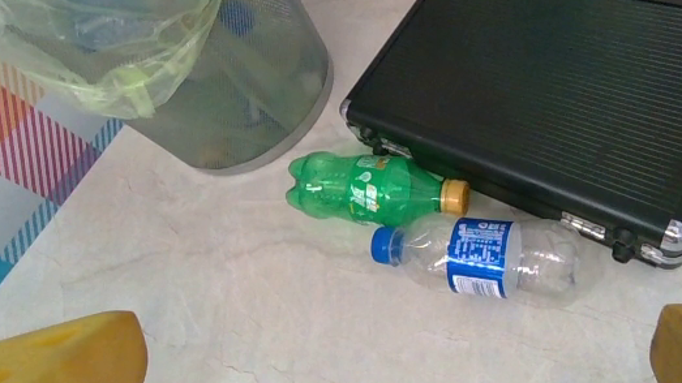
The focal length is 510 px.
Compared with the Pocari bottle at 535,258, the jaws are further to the left in the image.
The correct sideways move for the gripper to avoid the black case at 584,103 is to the left.
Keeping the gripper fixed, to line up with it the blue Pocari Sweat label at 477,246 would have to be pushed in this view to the left.
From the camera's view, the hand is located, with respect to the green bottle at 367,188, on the right.
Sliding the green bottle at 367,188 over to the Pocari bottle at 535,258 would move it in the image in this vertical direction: down.
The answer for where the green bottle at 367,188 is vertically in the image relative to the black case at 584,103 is down.
